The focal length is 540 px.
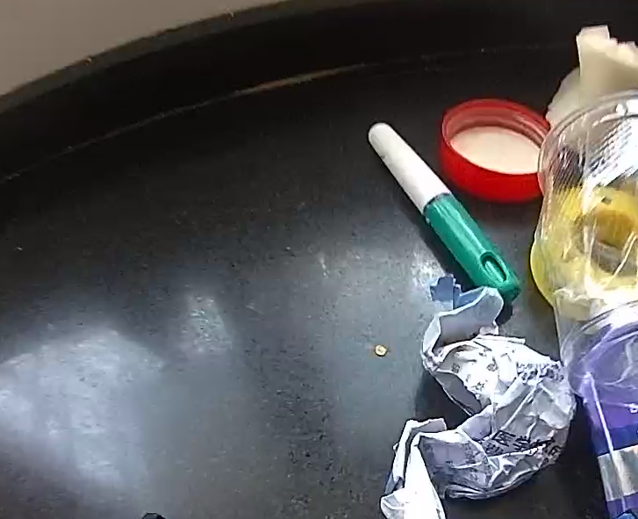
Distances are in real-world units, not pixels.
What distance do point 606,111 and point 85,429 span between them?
19.0 cm

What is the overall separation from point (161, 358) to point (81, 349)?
0.04 metres

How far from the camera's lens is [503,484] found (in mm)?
128

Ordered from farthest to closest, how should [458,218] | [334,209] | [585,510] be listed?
[334,209] > [458,218] > [585,510]

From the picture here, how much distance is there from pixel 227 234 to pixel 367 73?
12.7 cm

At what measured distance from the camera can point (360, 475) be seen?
14.8 cm

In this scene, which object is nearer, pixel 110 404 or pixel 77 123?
pixel 110 404

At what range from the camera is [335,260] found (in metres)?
0.20

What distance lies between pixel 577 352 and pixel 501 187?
0.285 feet

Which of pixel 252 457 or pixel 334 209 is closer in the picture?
pixel 252 457

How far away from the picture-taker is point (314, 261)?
19.9 centimetres

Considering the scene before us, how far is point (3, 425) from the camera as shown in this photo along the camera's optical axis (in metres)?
0.17

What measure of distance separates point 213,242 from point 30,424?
9.8 cm

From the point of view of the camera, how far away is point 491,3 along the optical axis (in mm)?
269

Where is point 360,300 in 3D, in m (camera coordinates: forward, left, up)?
(0.187, -0.014, -0.014)

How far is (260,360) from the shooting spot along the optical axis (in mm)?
175

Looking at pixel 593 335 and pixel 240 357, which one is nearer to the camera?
pixel 593 335

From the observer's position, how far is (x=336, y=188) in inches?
8.77

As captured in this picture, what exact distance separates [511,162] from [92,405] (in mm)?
188

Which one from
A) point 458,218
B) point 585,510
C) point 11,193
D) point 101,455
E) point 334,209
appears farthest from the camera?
point 11,193

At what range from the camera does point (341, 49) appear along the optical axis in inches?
10.74

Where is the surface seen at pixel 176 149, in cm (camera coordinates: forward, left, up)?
(25.1, 6.9, 5.4)

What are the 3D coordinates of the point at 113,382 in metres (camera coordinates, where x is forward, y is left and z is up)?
(0.176, 0.073, -0.040)
